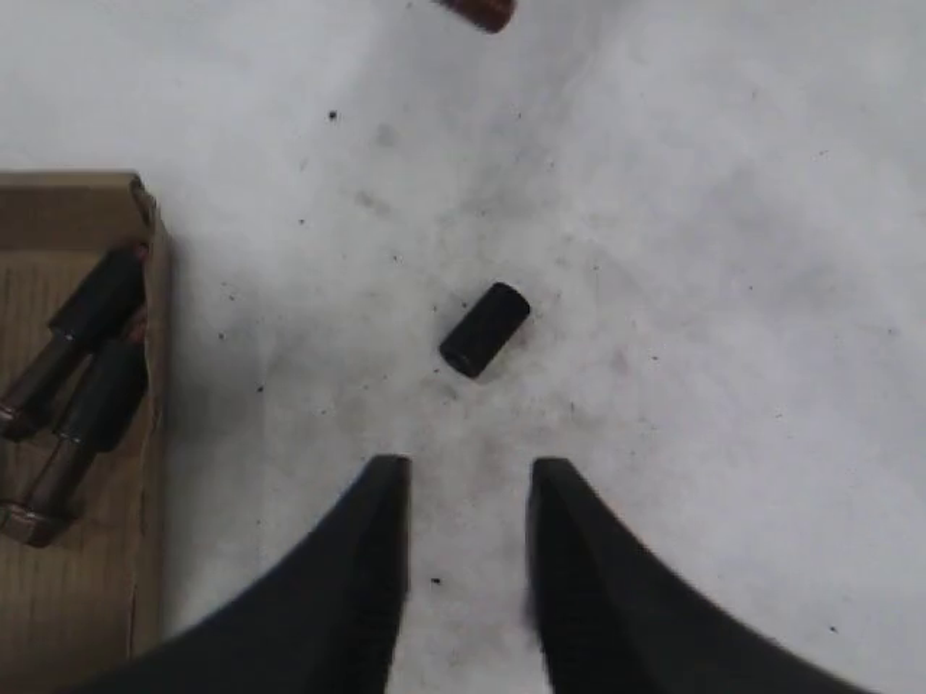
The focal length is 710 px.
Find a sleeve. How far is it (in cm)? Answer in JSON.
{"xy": [485, 330], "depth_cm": 22.9}
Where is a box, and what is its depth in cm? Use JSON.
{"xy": [154, 435], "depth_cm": 20.9}
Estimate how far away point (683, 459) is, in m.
0.244
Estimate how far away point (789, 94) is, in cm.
29.8
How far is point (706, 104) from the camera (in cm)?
29.1
